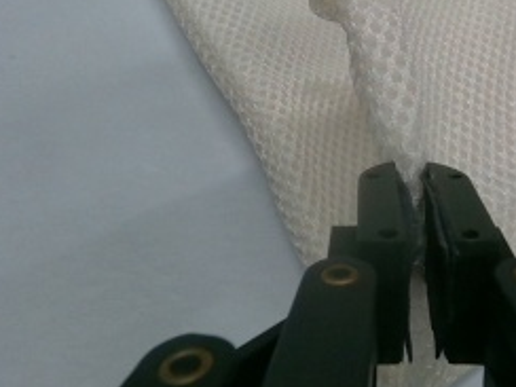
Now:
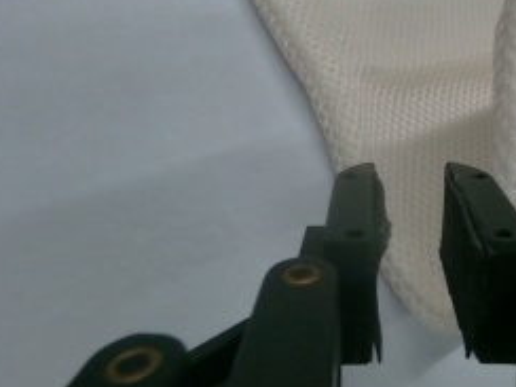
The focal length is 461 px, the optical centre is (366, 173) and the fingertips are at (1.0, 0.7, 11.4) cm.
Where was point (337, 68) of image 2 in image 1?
[269, 90]
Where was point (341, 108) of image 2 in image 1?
[276, 137]
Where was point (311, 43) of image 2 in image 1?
[239, 65]
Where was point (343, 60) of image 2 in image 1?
[278, 79]
